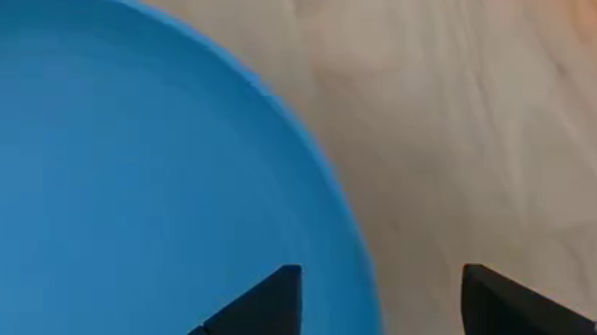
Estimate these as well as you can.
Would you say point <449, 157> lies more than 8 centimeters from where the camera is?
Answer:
yes
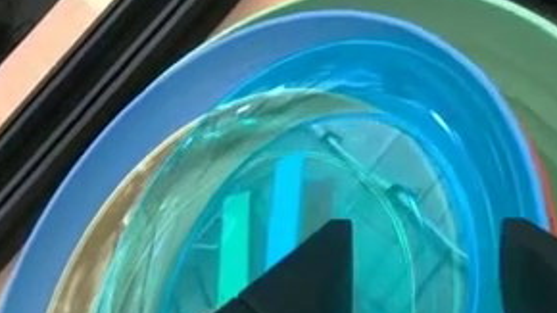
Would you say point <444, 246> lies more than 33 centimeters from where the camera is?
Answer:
no
